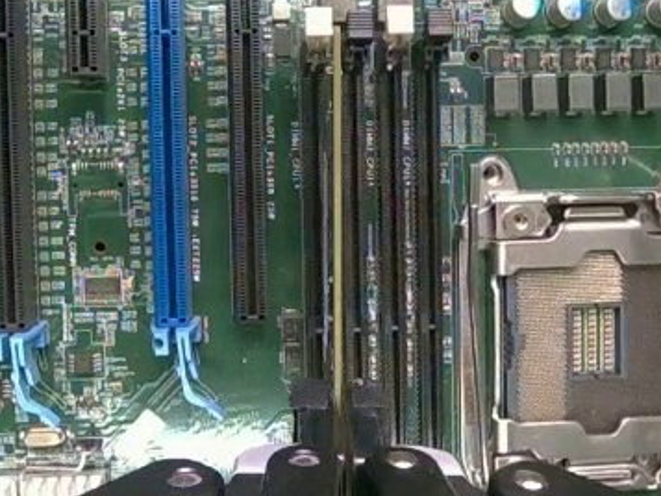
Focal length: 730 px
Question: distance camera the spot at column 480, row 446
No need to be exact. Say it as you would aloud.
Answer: Two hundred ten millimetres.

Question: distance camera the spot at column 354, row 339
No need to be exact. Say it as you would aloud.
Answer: Two hundred one millimetres.

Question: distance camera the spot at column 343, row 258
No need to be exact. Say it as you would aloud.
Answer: One hundred ninety-six millimetres.

